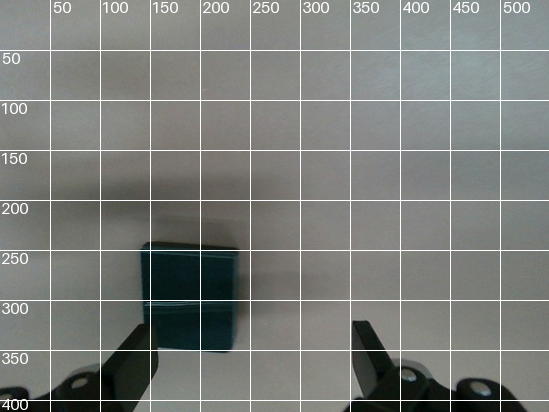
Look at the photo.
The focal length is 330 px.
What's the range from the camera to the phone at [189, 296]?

about 24.6cm

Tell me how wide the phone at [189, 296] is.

about 7.1cm

